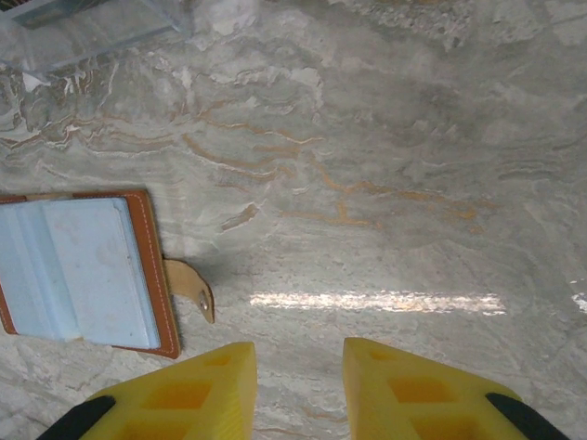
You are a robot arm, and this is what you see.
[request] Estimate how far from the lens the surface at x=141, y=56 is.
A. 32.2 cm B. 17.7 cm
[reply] B.
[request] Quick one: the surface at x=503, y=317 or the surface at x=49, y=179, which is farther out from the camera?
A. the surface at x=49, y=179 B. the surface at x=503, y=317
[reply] A.
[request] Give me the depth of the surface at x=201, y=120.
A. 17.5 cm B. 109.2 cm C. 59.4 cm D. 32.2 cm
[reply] A.
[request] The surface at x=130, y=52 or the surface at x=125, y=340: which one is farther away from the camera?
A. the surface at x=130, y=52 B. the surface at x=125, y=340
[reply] B.
